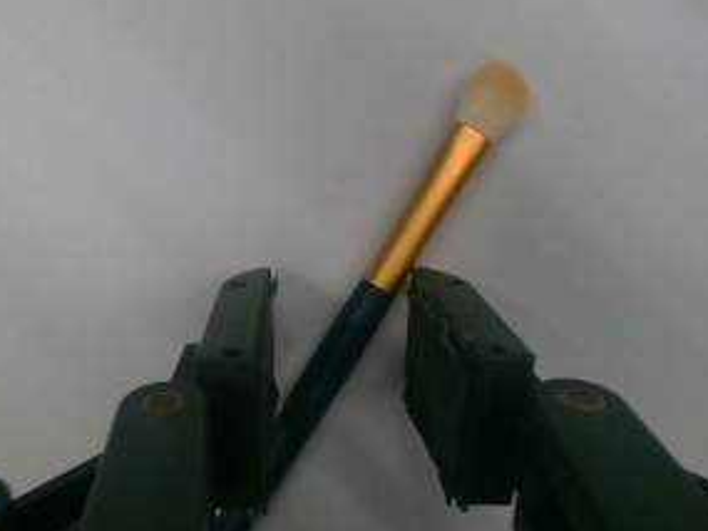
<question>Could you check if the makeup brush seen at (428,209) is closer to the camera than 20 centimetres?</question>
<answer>Yes</answer>
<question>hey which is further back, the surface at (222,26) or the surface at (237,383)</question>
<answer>The surface at (222,26)</answer>
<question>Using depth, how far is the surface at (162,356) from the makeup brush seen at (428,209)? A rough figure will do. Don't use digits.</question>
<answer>Six centimetres</answer>
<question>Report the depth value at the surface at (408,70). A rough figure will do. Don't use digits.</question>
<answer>Eleven centimetres</answer>
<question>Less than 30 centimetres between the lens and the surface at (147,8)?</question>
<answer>Yes</answer>
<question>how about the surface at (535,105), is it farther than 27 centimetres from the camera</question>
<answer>No</answer>
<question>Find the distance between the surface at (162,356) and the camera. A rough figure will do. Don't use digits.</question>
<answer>Eleven centimetres</answer>
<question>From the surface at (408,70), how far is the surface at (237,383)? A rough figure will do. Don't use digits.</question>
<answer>Seven centimetres</answer>
